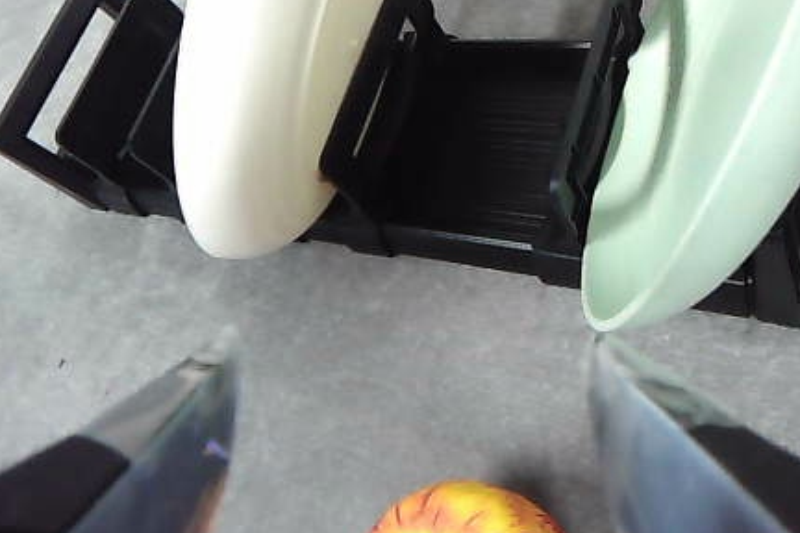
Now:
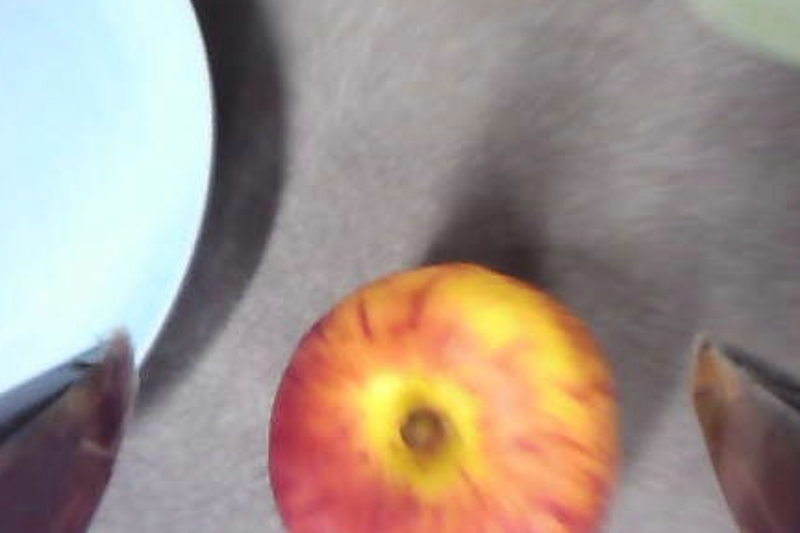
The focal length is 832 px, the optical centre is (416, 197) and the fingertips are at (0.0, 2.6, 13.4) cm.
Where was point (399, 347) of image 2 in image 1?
[414, 525]
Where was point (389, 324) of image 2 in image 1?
[410, 514]
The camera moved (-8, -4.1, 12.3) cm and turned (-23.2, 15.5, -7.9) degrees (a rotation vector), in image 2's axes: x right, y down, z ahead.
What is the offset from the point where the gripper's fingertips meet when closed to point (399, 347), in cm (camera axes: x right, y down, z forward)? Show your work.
In image 1: (414, 525)
Lens distortion: small
With the camera's turn undone = (414, 525) rotated by (23.2, -15.5, 7.9) degrees = (168, 159)
Shift in x = 168 - 399 = -231 px
Pixels from centre = 168 - 416 = -248 px
Depth = (focal length · move right - pixels from centre · move ahead) / shift = (832 · (-8) - (-248) · 12.3) / (-231) = (-6656 - (-3050.4)) / (-231) = -3605.6 / (-231) = 15.6 cm
Right of the camera = (x - centre x) · depth / focal length = (399 - 416) · 15.6 / 832 = -0.3 cm
Down from the camera = (y - centre y) · depth / focal length = (347 - 197) · 15.6 / 832 = 2.8 cm
From the fingertips = (right, down, depth) - fingertips = (-0.3, 2.8, 15.6) - (0.0, 2.6, 13.4) = (-0.3, 0.2, 2.2) cm
Would the fingertips close on that exact spot? no
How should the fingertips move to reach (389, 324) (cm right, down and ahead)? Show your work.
In image 1: (410, 514)
Lens distortion: small
With the camera's turn undone = (410, 514) rotated by (23.2, -15.5, 7.9) degrees = (164, 148)
Shift in x = 164 - 389 = -225 px
Pixels from centre = 164 - 416 = -252 px
Depth = (focal length · move right - pixels from centre · move ahead) / shift = (832 · (-8) - (-252) · 12.3) / (-225) = (-6656 - (-3099.6)) / (-225) = -3556.4 / (-225) = 15.8 cm
Right of the camera = (x - centre x) · depth / focal length = (389 - 416) · 15.8 / 832 = -0.5 cm
Down from the camera = (y - centre y) · depth / focal length = (324 - 197) · 15.8 / 832 = 2.4 cm
From the fingertips = (right, down, depth) - fingertips = (-0.5, 2.4, 15.8) - (0.0, 2.6, 13.4) = (-0.5, -0.2, 2.4) cm
Would the fingertips close on that exact spot? no
